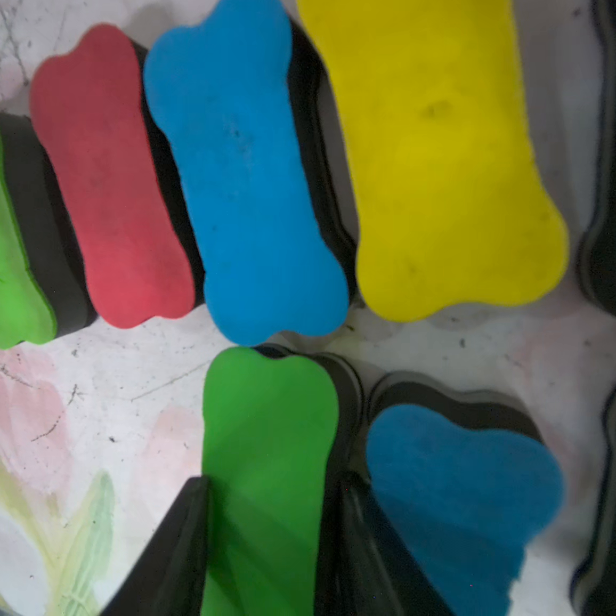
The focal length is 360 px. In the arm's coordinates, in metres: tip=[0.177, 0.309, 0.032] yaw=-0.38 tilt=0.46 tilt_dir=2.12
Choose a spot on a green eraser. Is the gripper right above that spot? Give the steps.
Green eraser: pixel (269, 407)
Spot straight below the gripper: (270, 493)
Offset right in the image ≈ 0.001 m
Offset up in the image ≈ 0.025 m
Image right, in the arm's axes = (cos(yaw), sin(yaw)) = (cos(-0.38), sin(-0.38)) = (0.929, -0.371)
Image up, in the arm's axes = (-sin(yaw), cos(yaw)) = (0.371, 0.929)
Move = offset right × image right + offset up × image up = 0.001 × (0.929, -0.371) + 0.025 × (0.371, 0.929) = (0.010, 0.023) m
Target = tip + move = (0.177, 0.309) + (0.010, 0.023) = (0.187, 0.332) m
Length of the move = √(0.010² + 0.023²) = 0.025 m
Lined up (within 0.02 m)? 0.025 ≥ 0.02, so no
